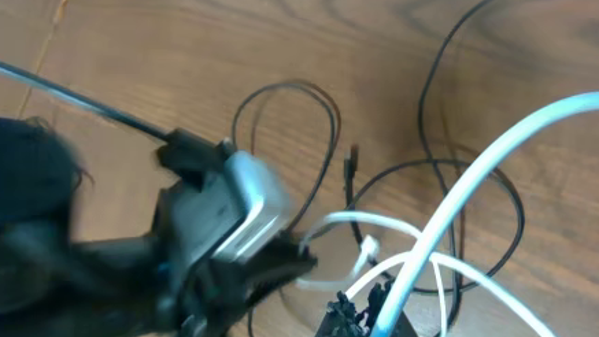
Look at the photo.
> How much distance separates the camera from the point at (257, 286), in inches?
About 10.8 in.
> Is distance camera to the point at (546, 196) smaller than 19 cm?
No.
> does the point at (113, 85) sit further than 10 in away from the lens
Yes.
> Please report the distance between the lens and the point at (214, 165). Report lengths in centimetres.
About 23.0 cm.
